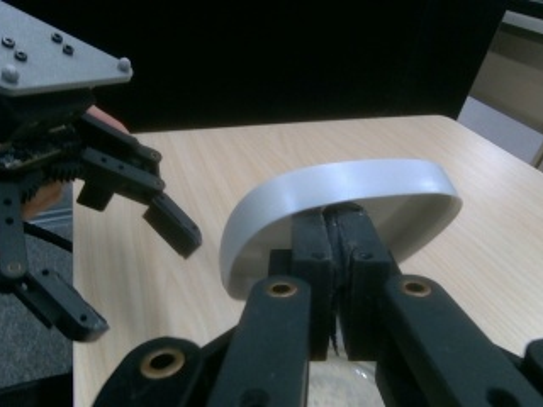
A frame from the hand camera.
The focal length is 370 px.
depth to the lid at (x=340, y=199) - 0.10 m
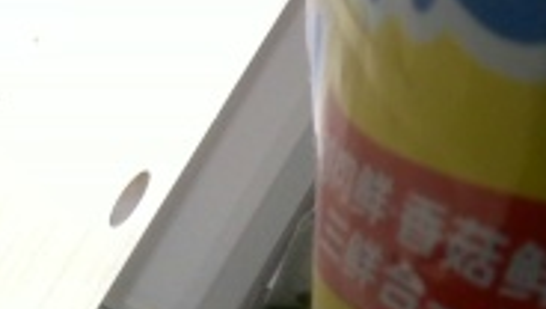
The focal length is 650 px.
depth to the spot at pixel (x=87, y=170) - 0.43 m
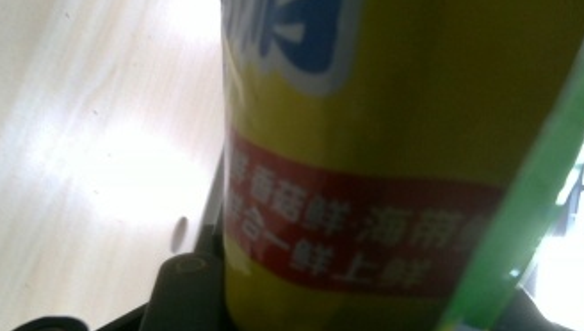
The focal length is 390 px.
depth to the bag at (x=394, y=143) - 0.05 m
